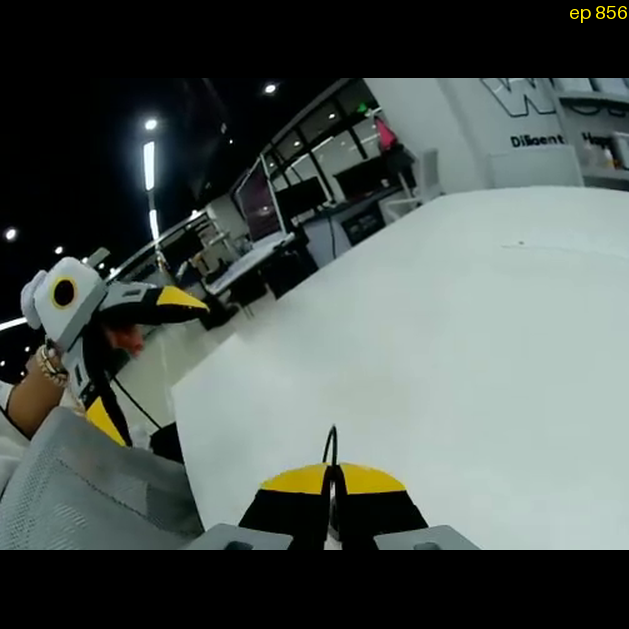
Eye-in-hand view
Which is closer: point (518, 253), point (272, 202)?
point (518, 253)
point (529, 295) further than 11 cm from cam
yes
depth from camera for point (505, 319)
23.1 cm
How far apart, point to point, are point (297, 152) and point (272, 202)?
375.0 cm
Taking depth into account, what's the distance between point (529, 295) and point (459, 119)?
202.5 cm
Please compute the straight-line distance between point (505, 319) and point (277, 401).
27.8 cm
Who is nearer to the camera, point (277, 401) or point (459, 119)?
point (277, 401)
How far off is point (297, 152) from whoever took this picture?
362.6 cm
